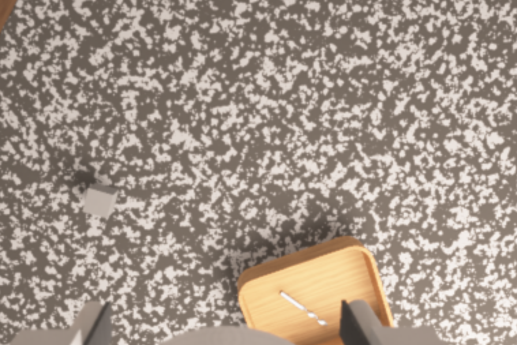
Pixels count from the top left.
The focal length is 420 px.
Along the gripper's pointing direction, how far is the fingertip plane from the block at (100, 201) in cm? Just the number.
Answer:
23.5
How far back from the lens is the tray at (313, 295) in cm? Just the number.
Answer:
44.8
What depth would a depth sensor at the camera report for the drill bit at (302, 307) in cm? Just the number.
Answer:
44.4
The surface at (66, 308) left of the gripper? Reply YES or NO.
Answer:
YES
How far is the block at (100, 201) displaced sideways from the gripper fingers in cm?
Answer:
11.9 to the left
